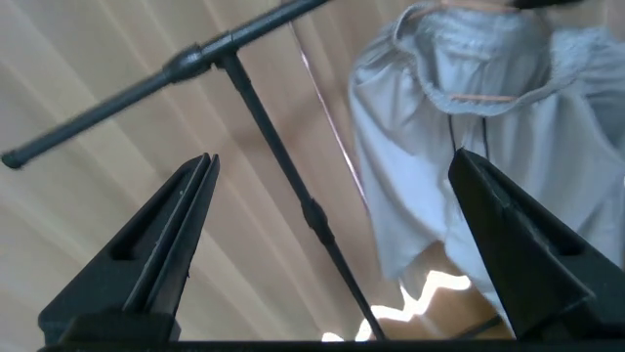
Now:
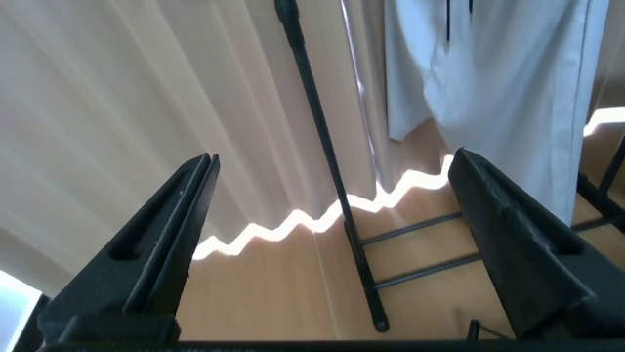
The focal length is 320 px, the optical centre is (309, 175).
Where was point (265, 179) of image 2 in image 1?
[293, 314]
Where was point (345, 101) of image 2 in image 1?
[363, 234]
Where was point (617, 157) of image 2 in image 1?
out of view
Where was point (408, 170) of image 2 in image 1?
[431, 271]
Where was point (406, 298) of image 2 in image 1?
out of view
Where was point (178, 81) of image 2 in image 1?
[203, 252]
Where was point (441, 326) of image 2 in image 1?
out of view
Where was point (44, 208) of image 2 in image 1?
out of view
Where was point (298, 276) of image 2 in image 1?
out of view
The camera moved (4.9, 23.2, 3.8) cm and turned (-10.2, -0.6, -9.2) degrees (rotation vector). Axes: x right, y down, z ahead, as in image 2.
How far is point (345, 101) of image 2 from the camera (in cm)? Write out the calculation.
Same point in image 1: (363, 234)
Lens distortion: small
With the camera's turn undone = (363, 234) rotated by (10.2, 0.6, 9.2) degrees = (360, 185)
Shift in y = 185 - 101 = 84 px
Pixels from centre = 185 - 175 = 10 px
Depth = (focal length × move down - pixels from centre × move ahead) / shift = (320 × 23.2 - 10 × 3.8) / 84 = (7424 - 38) / 84 = 7386 / 84 = 87.9 cm
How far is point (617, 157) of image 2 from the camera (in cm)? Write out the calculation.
Same point in image 1: out of view, so can't triangulate
Depth ≈ 88.6 cm
